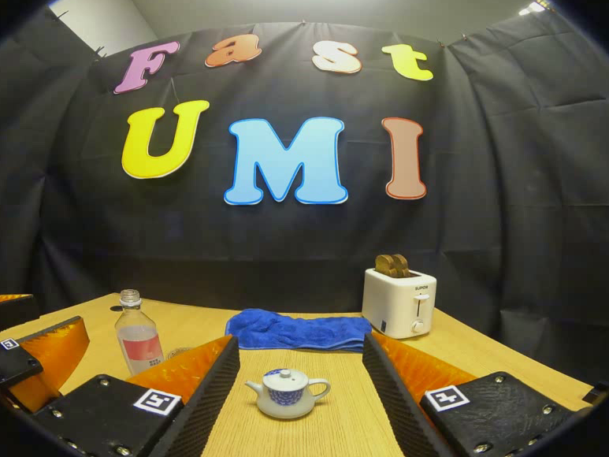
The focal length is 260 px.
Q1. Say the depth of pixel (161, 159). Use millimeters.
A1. 681 millimeters

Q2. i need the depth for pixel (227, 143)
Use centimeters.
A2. 72 centimeters

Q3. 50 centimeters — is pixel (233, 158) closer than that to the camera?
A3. No

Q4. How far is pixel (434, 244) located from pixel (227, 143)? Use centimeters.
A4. 75 centimeters

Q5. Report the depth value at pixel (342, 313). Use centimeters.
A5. 71 centimeters

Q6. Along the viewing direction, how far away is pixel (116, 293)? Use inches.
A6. 28 inches

